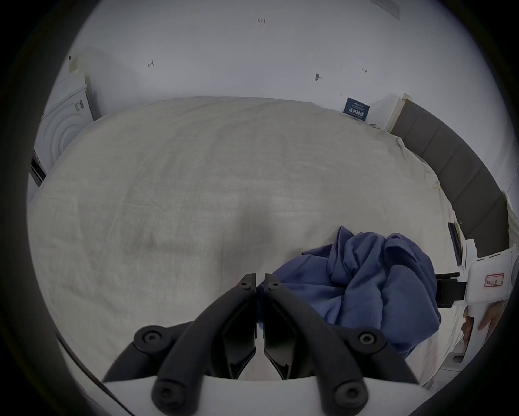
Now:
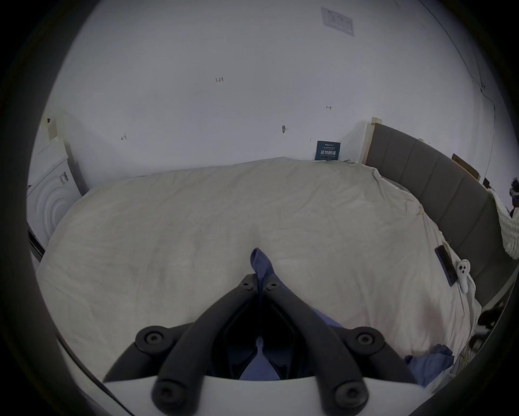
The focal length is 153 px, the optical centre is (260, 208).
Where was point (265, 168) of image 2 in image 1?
[293, 105]
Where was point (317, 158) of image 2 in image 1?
[345, 112]
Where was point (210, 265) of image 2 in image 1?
[231, 153]
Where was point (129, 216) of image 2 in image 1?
[146, 123]
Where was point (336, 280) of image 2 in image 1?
[363, 197]
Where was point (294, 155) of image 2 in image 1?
[322, 105]
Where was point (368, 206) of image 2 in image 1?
[391, 158]
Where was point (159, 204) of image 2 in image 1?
[181, 114]
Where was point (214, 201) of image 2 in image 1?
[240, 114]
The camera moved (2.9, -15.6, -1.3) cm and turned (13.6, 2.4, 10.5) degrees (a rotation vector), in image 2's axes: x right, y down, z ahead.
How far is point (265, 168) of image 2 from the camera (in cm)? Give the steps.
Same point in image 1: (293, 105)
Lens distortion: too large to triangulate
Estimated depth ≈ 72.6 cm
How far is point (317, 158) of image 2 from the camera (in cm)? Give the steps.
Same point in image 1: (345, 112)
Lens distortion: too large to triangulate
Estimated depth ≈ 89.9 cm
